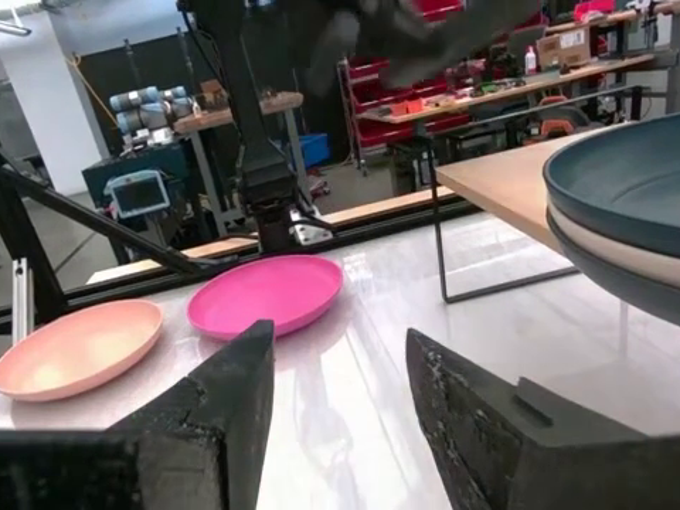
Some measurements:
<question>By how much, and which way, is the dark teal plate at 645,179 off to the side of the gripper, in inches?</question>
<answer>right: 6.8 inches</answer>
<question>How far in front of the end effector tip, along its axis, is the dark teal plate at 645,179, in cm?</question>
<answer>13.7 centimeters</answer>
